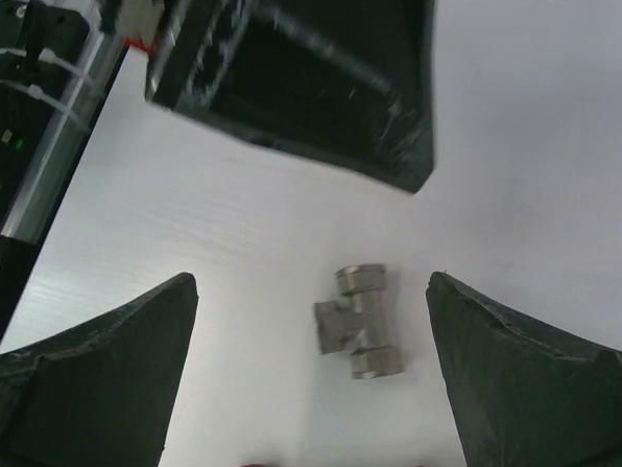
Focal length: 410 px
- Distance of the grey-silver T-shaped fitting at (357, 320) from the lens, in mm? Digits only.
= 194
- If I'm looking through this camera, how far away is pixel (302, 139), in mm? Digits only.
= 97
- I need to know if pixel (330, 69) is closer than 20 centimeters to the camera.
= yes
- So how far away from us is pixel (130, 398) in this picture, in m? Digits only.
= 0.096
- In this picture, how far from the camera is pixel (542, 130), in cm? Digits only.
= 23.3
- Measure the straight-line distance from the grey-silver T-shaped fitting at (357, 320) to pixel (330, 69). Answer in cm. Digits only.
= 13.0
